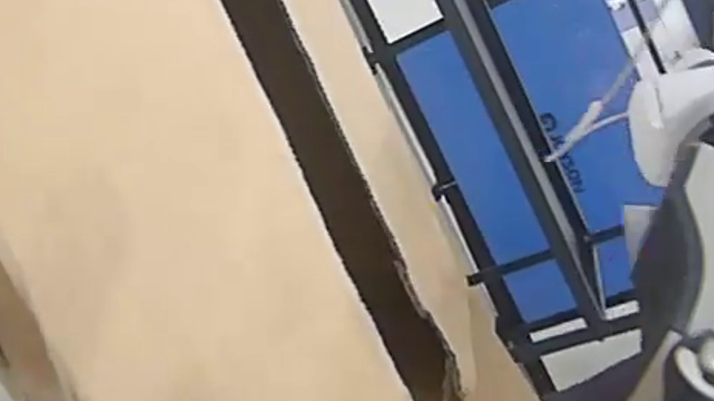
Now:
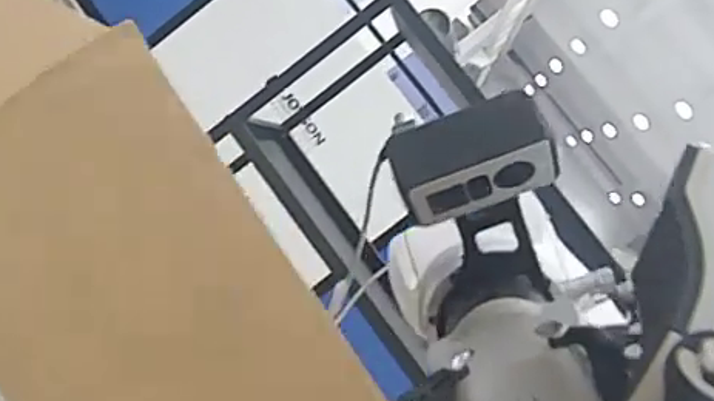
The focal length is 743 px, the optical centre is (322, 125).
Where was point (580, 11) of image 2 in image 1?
out of view
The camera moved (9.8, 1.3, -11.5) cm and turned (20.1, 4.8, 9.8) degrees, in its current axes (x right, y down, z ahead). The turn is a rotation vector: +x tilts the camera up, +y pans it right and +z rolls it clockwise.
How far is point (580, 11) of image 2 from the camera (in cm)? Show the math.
In image 1: out of view, so can't triangulate
Depth by eye ≈ 634.7 cm
